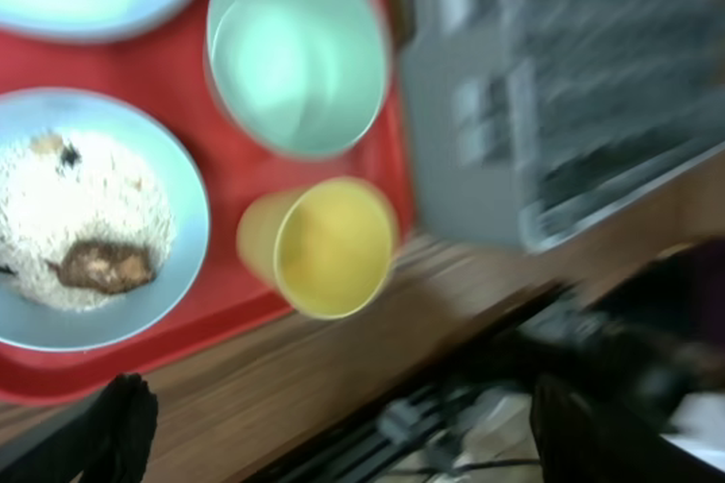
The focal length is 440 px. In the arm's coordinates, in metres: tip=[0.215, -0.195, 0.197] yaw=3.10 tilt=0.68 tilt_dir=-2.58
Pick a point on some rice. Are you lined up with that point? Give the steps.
Rice: pixel (43, 204)
Going straight down, the gripper lands at: (164, 274)
Offset right in the image ≈ -0.055 m
Offset up in the image ≈ 0.038 m
Image right, in the arm's axes = (cos(yaw), sin(yaw)) = (cos(3.10), sin(3.10)) = (-0.999, 0.042)
Image up, in the arm's axes = (-sin(yaw), cos(yaw)) = (-0.042, -0.999)
Move = offset right × image right + offset up × image up = -0.055 × (-0.999, 0.042) + 0.038 × (-0.042, -0.999) = (0.053, -0.040) m
New position = tip + move = (0.215, -0.195) + (0.053, -0.040) = (0.268, -0.235) m
Distance to move = √(0.053² + (-0.040)²) = 0.066 m
Lined up (within 0.02 m)? 0.066 ≥ 0.02, so no
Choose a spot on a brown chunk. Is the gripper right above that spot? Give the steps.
Brown chunk: pixel (107, 267)
Going straight down, the gripper lands at: (164, 274)
Offset right in the image ≈ -0.028 m
Offset up in the image ≈ 0.005 m
Image right, in the arm's axes = (cos(yaw), sin(yaw)) = (cos(3.10), sin(3.10)) = (-0.999, 0.042)
Image up, in the arm's axes = (-sin(yaw), cos(yaw)) = (-0.042, -0.999)
Move = offset right × image right + offset up × image up = -0.028 × (-0.999, 0.042) + 0.005 × (-0.042, -0.999) = (0.028, -0.006) m
New position = tip + move = (0.215, -0.195) + (0.028, -0.006) = (0.243, -0.201) m
Distance to move = √(0.028² + (-0.006)²) = 0.029 m
Lined up (within 0.02 m)? 0.029 ≥ 0.02, so no
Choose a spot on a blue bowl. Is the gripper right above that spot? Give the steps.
Blue bowl: pixel (16, 114)
Going straight down, the gripper lands at: (164, 274)
Offset right in the image ≈ -0.063 m
Offset up in the image ≈ 0.080 m
Image right, in the arm's axes = (cos(yaw), sin(yaw)) = (cos(3.10), sin(3.10)) = (-0.999, 0.042)
Image up, in the arm's axes = (-sin(yaw), cos(yaw)) = (-0.042, -0.999)
Move = offset right × image right + offset up × image up = -0.063 × (-0.999, 0.042) + 0.080 × (-0.042, -0.999) = (0.060, -0.083) m
New position = tip + move = (0.215, -0.195) + (0.060, -0.083) = (0.275, -0.278) m
Distance to move = √(0.060² + (-0.083)²) = 0.102 m
Lined up (within 0.02 m)? 0.102 ≥ 0.02, so no
